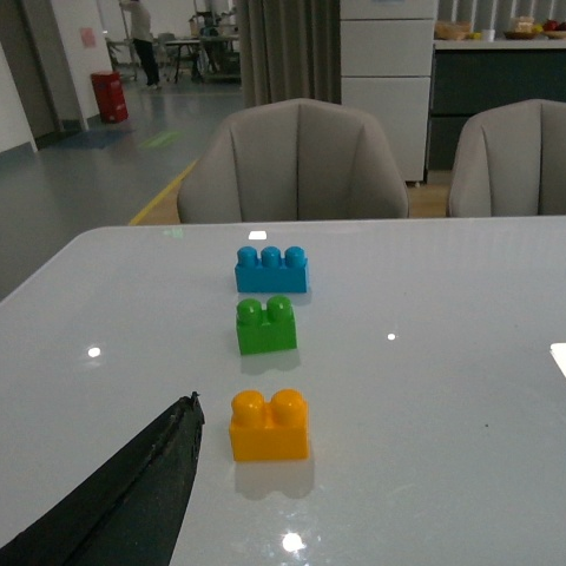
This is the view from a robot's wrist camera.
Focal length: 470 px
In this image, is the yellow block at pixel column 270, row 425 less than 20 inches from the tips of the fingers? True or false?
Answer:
true
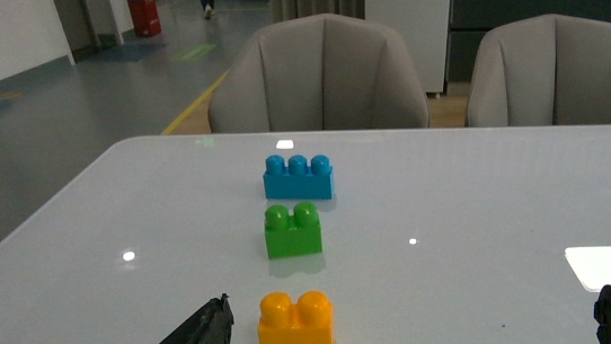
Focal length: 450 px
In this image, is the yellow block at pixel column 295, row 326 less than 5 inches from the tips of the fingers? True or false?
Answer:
false
